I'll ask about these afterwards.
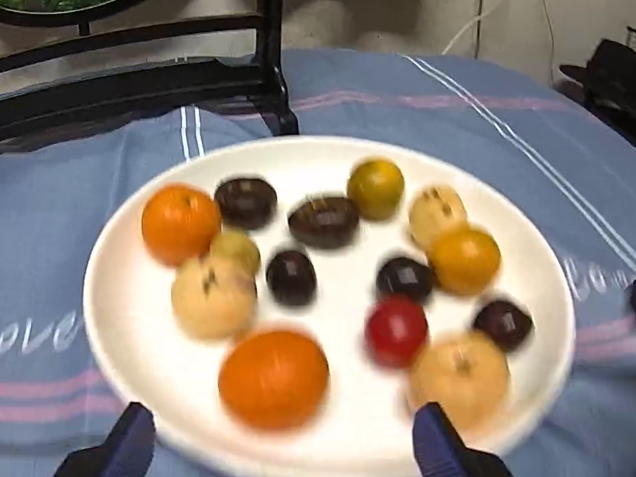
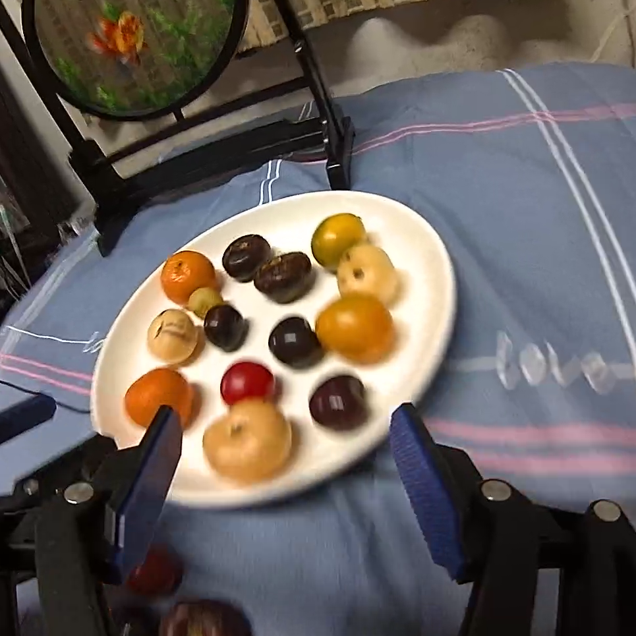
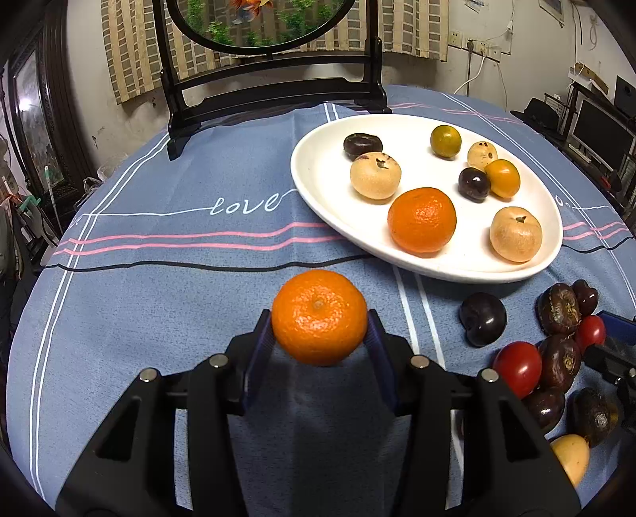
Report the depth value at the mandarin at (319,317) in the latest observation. 4 inches.
